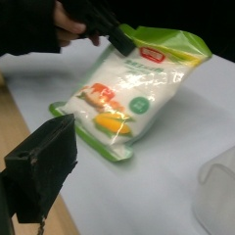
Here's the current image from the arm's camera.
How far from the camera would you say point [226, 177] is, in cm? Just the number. 13.8
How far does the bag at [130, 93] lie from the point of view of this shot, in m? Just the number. 0.284
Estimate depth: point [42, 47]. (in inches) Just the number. 13.8
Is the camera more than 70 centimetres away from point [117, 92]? No.
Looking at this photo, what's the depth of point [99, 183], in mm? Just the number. 237
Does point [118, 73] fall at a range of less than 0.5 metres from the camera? Yes.
